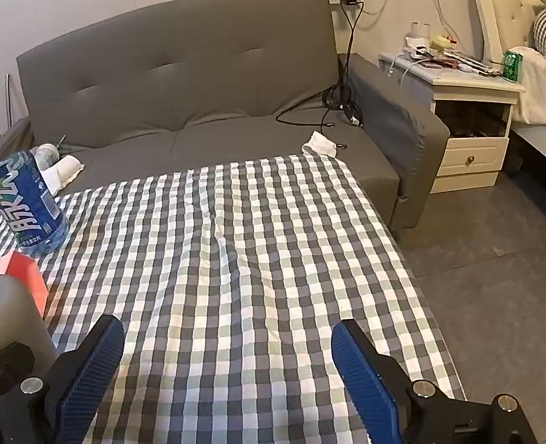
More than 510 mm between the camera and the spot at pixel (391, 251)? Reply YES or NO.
NO
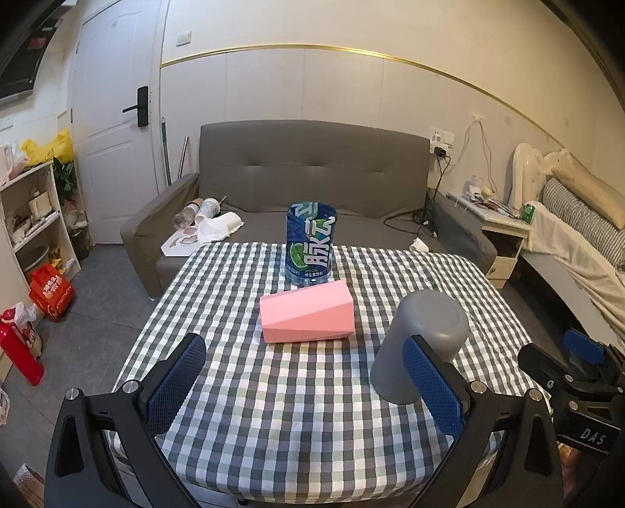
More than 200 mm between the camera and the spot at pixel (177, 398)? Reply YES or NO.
NO
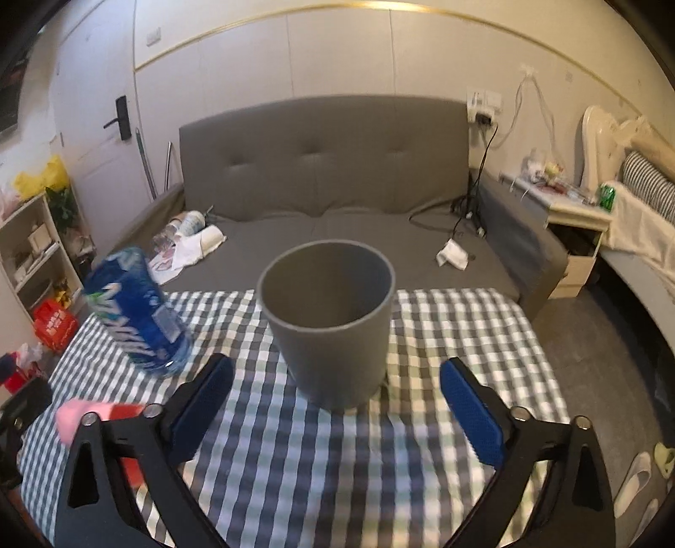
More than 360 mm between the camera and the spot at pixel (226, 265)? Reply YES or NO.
YES
